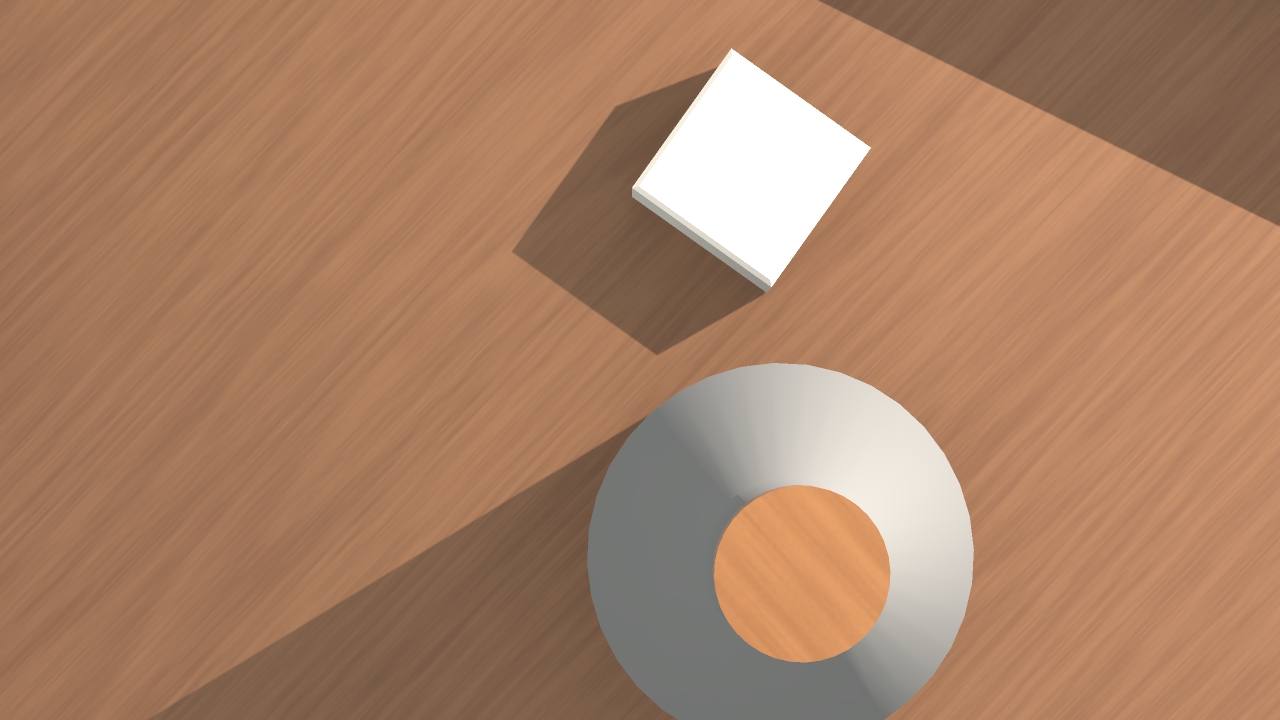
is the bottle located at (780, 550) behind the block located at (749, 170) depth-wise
no

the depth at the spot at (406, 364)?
104.0 centimetres

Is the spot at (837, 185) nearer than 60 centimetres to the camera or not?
no

